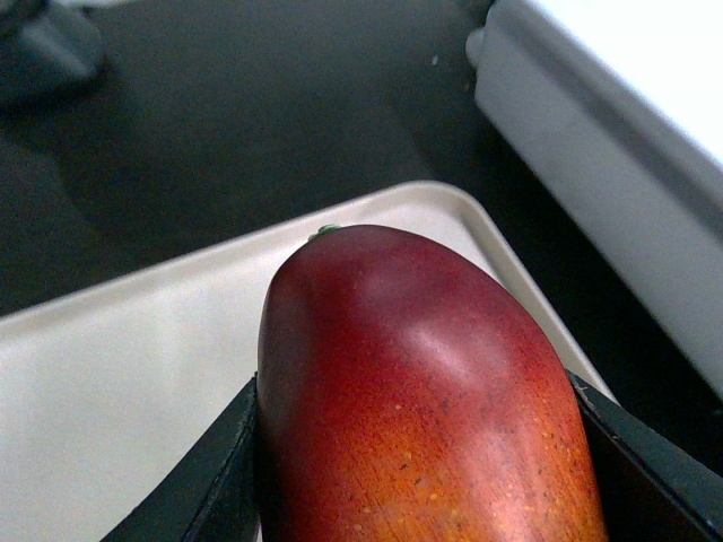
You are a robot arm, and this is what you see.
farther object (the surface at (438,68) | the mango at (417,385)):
The surface at (438,68)
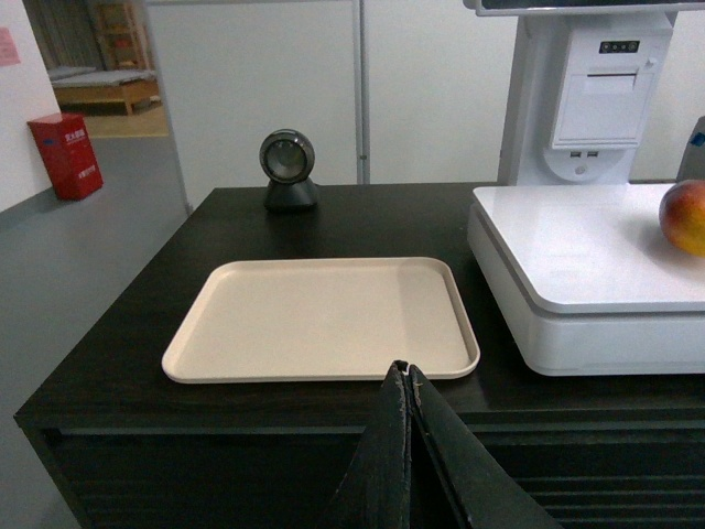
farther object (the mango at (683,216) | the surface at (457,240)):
The surface at (457,240)
